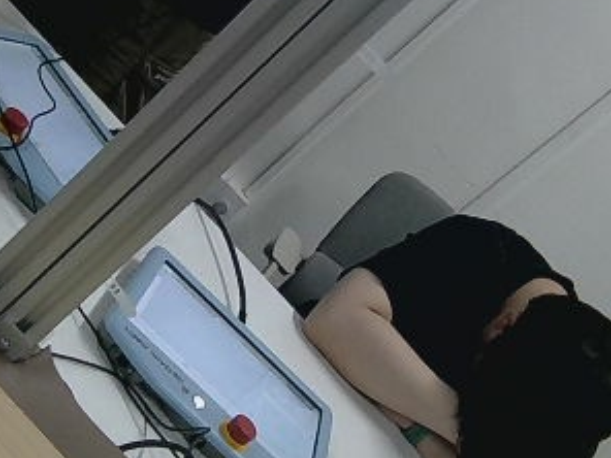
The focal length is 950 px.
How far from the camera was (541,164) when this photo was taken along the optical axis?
8.046 feet

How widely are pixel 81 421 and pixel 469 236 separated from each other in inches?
34.94

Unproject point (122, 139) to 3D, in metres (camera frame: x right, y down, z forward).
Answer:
(-0.111, -0.055, 0.577)

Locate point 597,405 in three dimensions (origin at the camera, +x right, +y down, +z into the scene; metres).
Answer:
(0.375, 0.228, 1.248)

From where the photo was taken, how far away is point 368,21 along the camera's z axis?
53.5cm

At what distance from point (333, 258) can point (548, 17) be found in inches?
35.04

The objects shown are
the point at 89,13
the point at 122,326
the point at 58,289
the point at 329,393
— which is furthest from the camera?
the point at 89,13

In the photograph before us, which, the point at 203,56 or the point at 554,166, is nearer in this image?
the point at 203,56

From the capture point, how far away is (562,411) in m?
1.25

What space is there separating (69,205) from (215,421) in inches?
15.90

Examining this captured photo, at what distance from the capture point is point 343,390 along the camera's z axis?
1.30m

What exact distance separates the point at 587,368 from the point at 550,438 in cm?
11.0

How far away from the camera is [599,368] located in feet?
4.07

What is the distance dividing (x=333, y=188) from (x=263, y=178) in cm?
19.2

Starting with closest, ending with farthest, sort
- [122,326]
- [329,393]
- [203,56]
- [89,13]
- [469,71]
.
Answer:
[203,56], [122,326], [329,393], [89,13], [469,71]

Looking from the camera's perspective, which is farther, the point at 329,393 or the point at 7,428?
the point at 329,393

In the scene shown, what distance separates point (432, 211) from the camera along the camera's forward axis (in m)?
1.93

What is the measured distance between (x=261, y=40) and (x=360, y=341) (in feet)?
2.61

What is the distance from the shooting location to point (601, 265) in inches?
98.58

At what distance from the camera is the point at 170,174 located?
575mm

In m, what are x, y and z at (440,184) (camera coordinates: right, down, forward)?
(0.352, -0.116, 2.517)

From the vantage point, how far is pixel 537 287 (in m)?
1.42

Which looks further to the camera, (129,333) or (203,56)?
(129,333)
